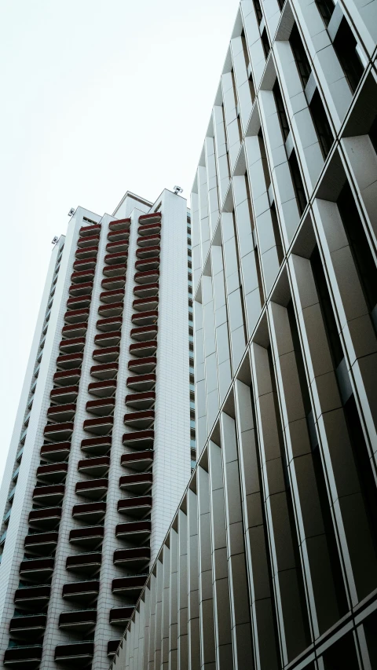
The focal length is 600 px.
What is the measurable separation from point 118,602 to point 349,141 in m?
48.1

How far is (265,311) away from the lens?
18.2 m

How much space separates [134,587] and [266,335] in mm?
40073

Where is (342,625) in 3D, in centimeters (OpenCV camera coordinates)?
(270, 510, 1047)

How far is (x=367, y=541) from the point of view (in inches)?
419

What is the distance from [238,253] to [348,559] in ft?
53.1

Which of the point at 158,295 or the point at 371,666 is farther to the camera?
the point at 158,295

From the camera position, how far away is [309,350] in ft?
45.2

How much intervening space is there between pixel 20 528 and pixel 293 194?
49078 mm

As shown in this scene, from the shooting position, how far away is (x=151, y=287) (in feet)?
249

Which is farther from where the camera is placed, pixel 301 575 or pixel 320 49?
pixel 320 49

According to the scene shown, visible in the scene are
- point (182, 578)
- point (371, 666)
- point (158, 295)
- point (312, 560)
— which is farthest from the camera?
point (158, 295)

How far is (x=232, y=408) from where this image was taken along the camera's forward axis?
21672mm

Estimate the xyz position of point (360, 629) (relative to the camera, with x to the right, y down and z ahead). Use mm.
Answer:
(2839, 4849, 9820)

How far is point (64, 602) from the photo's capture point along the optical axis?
52.5 meters

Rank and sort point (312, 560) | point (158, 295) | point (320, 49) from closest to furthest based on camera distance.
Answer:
point (312, 560)
point (320, 49)
point (158, 295)

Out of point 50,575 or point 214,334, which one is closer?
point 214,334

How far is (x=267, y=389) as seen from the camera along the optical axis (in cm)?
1762

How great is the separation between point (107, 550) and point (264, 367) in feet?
137

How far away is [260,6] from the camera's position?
27.4 meters

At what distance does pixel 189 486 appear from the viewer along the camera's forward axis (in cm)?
2570

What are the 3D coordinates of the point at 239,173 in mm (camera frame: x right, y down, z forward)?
(2219, -7053, 26125)

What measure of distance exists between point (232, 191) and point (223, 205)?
1410mm
